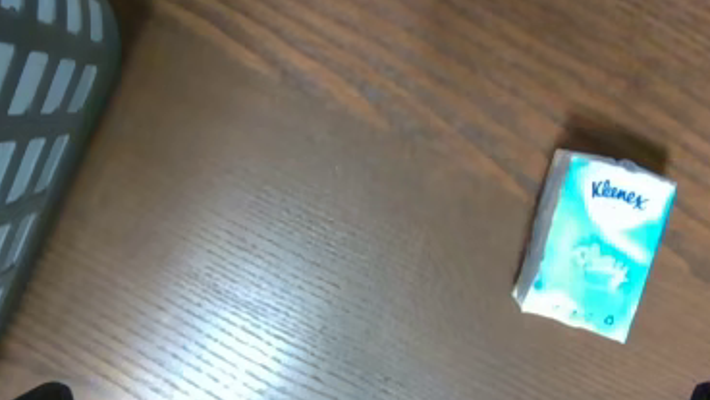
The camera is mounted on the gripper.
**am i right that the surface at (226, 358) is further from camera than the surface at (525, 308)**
Yes.

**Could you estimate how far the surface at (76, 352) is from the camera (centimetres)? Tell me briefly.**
The camera is 32.7cm from the surface at (76, 352).

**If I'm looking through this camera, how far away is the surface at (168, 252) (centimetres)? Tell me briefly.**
It's about 31.9cm away.

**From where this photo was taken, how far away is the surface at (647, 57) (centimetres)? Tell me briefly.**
The depth is 29.2cm.

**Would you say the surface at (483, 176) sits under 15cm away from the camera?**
No.

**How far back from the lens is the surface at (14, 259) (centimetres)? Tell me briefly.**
I'd estimate 27.6cm.

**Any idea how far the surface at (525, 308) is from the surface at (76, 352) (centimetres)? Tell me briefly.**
I get 22.8cm.

